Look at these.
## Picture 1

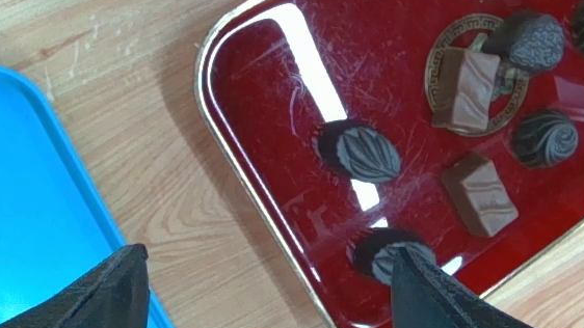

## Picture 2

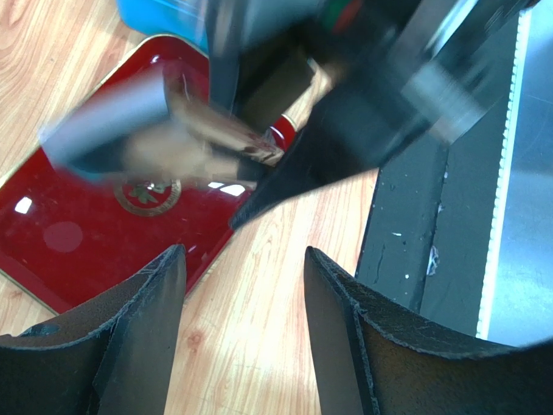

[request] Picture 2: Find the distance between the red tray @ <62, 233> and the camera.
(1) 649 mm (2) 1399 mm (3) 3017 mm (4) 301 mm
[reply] 4
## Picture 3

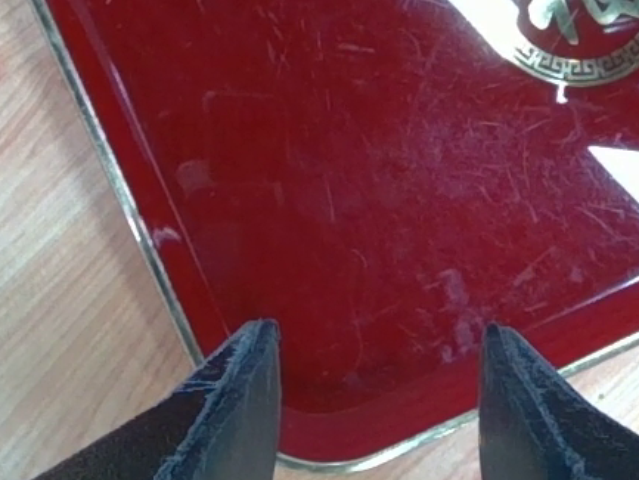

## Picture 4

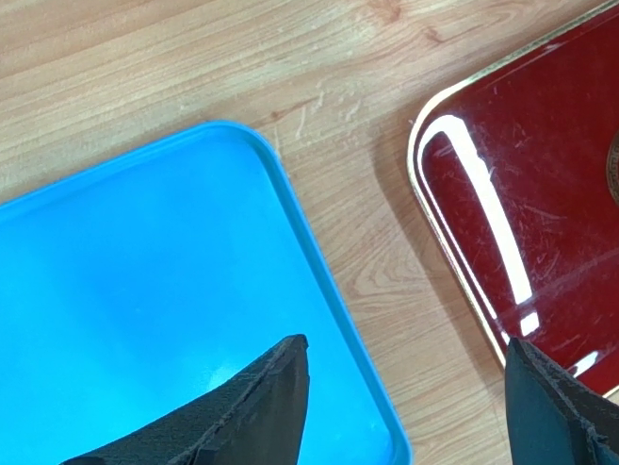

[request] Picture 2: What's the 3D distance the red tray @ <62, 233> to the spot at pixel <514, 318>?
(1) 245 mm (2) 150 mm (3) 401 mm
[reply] 3
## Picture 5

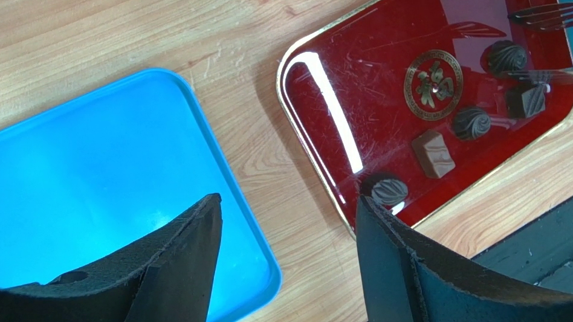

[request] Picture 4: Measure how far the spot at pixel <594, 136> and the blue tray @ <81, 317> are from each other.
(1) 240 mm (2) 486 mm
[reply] 1
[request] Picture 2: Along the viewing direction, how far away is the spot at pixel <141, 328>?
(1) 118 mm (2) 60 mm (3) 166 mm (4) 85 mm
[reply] 4
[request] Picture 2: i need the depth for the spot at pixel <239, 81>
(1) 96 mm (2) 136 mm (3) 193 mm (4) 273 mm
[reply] 2
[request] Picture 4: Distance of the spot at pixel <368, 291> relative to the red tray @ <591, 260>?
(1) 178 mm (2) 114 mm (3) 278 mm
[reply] 2
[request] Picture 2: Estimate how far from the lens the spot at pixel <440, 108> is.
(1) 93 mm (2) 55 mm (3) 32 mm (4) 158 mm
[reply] 1
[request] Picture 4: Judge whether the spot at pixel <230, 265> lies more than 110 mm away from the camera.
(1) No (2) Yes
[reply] 2
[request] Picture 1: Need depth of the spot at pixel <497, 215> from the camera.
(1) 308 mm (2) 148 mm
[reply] 1
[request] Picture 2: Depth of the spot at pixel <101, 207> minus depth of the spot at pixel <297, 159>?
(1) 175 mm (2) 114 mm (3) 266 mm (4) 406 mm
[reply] 1
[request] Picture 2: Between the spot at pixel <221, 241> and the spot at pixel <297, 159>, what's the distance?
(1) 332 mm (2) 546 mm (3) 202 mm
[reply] 3
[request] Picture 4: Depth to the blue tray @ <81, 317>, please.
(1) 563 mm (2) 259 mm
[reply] 2
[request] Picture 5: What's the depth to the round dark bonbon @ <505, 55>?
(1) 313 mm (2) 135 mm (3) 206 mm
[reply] 1
